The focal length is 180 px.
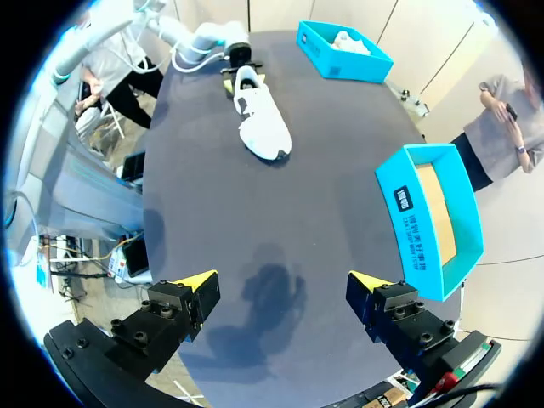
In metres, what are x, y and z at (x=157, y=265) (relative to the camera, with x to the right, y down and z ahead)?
(-0.314, 0.141, 0.350)

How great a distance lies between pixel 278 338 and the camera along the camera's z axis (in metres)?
0.335

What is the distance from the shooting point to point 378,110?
514mm

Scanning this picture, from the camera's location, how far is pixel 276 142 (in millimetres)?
392

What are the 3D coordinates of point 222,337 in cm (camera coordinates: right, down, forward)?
(-14.4, 30.1, 32.5)

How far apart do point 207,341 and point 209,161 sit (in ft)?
1.487

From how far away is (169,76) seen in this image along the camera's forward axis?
50.6 cm

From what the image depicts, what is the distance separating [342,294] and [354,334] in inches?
4.99

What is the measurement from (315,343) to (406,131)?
29.29 inches

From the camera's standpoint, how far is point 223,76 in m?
0.420

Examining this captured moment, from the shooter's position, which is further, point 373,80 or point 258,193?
point 373,80

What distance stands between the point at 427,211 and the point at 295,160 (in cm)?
33.6

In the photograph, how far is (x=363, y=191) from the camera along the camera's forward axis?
0.431 meters

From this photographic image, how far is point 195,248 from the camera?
37.0 centimetres

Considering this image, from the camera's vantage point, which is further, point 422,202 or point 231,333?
point 231,333

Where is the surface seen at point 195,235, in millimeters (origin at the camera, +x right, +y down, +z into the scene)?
(-203, 62, 376)

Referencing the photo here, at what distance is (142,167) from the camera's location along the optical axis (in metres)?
0.823

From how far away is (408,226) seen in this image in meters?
0.355

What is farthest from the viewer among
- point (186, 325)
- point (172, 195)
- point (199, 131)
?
point (199, 131)

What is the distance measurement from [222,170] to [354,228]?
35.1cm

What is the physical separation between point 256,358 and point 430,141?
2.175 m

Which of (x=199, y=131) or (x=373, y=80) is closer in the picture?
(x=199, y=131)

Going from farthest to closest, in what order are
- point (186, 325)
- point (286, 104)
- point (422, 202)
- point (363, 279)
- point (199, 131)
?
1. point (286, 104)
2. point (199, 131)
3. point (422, 202)
4. point (363, 279)
5. point (186, 325)
